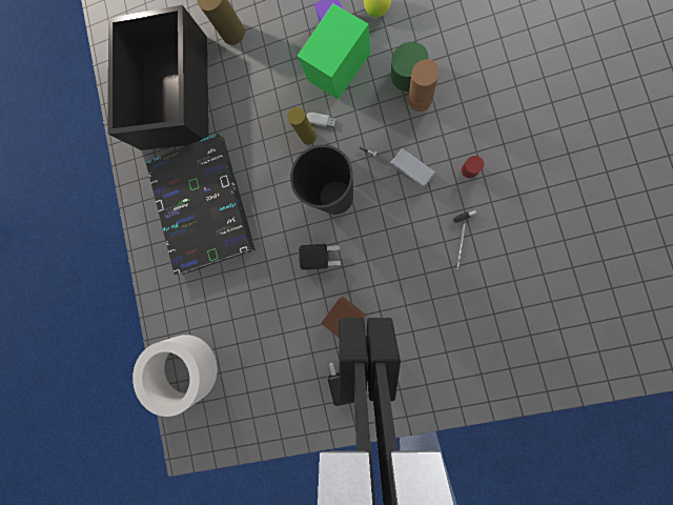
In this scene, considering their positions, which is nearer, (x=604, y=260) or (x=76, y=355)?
(x=604, y=260)

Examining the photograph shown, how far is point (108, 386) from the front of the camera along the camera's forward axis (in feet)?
4.525

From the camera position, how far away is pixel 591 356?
42.4 cm

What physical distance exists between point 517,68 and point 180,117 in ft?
1.594

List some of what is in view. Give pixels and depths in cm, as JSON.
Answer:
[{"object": "charger", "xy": [315, 257], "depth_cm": 46.7}, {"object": "plug", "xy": [464, 216], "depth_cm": 45.0}, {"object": "block", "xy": [412, 168], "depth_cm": 45.9}, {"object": "cylinder", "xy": [472, 166], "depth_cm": 43.7}, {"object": "cup", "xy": [323, 179], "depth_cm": 46.9}, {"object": "cube", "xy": [339, 312], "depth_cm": 43.7}]

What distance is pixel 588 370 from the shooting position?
424 mm

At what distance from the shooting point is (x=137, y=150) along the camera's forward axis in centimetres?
54.9

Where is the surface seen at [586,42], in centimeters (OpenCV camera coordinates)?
(34.4, -28.9, 44.6)

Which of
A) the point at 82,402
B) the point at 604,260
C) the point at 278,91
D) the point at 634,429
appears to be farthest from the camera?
the point at 82,402

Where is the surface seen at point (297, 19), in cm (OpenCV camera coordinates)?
(-6.3, -37.1, 51.6)

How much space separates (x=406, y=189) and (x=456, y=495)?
1.201 meters

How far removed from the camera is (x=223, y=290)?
51.0 centimetres

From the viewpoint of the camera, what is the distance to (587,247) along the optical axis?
432mm

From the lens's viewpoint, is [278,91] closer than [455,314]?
No

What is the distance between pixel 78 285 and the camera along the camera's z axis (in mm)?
1431

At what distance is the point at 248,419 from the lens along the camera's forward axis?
0.492 m

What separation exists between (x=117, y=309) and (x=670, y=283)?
5.568ft

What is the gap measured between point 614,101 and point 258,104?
20.01 inches
